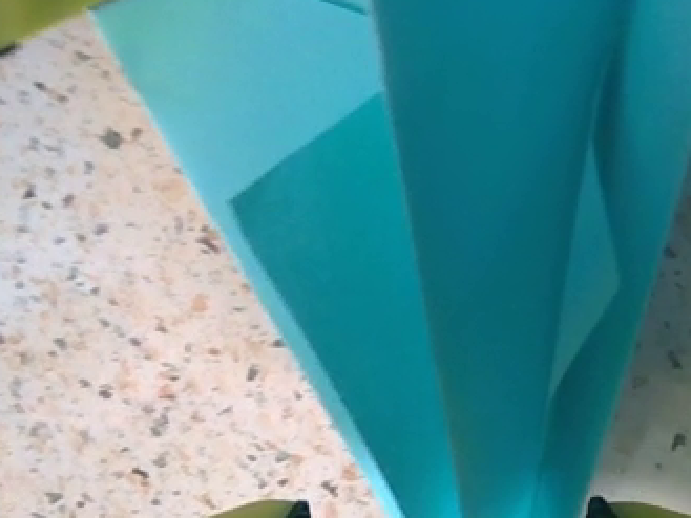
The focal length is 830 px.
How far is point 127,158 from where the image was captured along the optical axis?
139 millimetres

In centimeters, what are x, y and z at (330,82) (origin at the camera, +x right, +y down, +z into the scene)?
(-0.2, -2.4, 11.3)

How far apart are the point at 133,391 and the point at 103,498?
0.084ft

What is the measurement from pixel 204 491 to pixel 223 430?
14 millimetres

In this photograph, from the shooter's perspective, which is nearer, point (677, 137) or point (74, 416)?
point (677, 137)

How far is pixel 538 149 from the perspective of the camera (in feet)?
0.29

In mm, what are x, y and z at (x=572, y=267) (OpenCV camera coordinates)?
(27, 1, 96)

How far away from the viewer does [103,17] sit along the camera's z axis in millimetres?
131

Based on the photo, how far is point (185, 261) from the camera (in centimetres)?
13.8

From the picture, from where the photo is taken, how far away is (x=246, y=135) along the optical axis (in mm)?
123

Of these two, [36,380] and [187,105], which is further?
[36,380]

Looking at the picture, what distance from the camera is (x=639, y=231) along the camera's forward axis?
3.67 inches

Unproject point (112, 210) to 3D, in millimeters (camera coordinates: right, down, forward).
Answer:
(-39, -8, 143)

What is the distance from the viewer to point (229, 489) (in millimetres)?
145

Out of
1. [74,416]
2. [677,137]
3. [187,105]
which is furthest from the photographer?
[74,416]

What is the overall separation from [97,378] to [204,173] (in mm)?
49

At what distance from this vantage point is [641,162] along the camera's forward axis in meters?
0.09

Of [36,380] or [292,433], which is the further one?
[36,380]

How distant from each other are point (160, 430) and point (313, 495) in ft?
0.10

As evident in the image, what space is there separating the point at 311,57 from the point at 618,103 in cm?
4.3

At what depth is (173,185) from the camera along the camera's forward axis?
135mm

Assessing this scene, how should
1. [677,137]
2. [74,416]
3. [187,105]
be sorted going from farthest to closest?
[74,416], [187,105], [677,137]
